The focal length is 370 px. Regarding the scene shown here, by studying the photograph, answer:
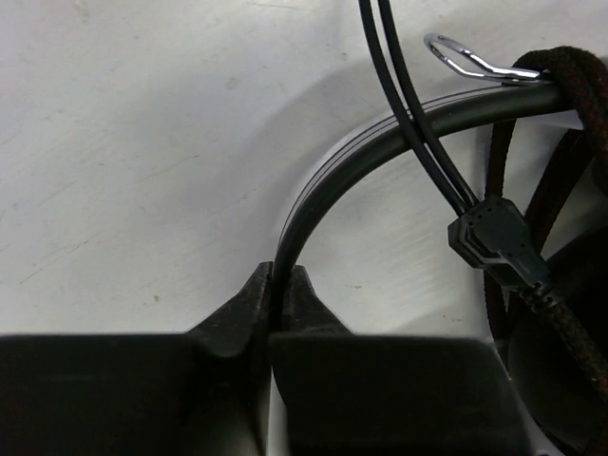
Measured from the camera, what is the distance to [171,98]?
134 millimetres

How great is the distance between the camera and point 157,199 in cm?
15.1

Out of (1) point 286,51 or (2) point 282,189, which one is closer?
(1) point 286,51

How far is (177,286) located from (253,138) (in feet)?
0.254

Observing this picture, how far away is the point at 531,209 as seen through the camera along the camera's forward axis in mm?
157

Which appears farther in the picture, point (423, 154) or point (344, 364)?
point (423, 154)

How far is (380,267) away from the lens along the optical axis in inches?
6.68

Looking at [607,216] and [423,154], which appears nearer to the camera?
[423,154]

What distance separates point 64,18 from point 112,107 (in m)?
0.030

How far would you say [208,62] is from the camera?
12.9cm

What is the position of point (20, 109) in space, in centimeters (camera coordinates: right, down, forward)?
(-10.1, -4.4, 13.4)

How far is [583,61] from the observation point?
8.6 centimetres

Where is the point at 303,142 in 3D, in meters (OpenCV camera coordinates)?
(0.003, -0.034, 0.143)

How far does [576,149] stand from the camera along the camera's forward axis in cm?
13.4

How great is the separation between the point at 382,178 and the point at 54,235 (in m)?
0.140

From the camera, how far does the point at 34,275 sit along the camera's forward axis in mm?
166

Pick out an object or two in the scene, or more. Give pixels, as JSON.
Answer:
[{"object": "thin black cable", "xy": [408, 104]}]

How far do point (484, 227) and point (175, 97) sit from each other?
11.1cm
